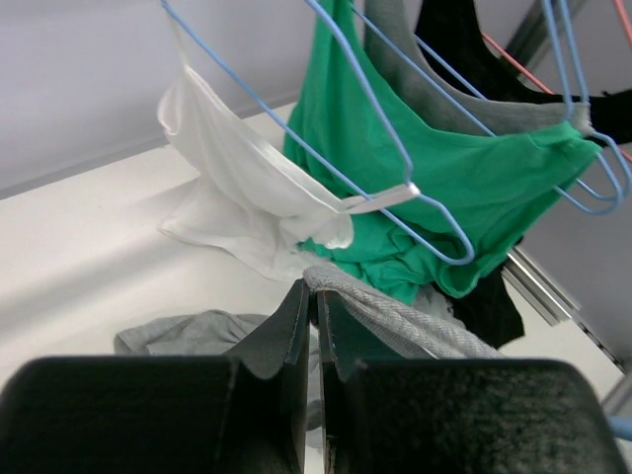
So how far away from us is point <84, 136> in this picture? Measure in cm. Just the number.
58.9
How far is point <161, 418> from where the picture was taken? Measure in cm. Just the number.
3.1
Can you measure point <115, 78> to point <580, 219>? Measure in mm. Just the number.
710
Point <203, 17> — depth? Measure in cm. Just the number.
55.9
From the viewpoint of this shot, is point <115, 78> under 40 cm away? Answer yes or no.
no
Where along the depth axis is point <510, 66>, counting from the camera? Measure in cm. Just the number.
43.3
